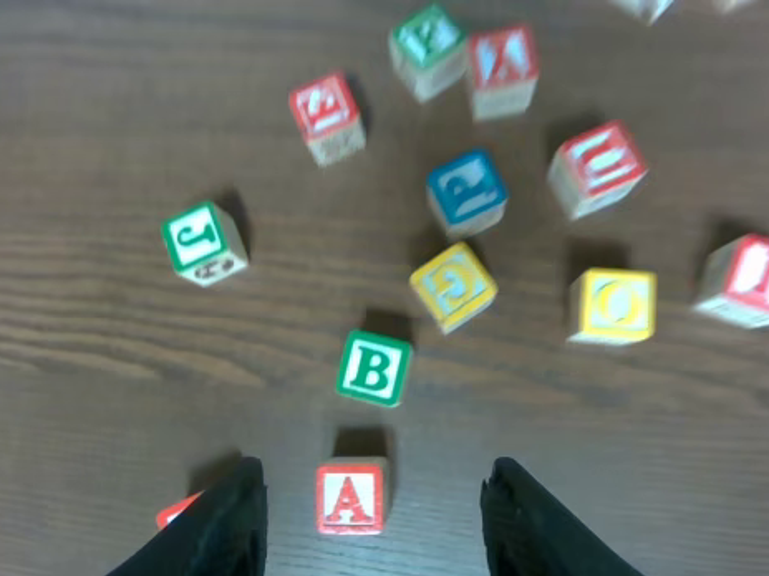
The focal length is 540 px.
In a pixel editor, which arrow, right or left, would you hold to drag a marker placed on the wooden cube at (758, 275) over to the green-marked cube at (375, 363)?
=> Left.
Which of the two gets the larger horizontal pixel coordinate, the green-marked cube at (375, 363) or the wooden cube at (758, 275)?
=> The wooden cube.
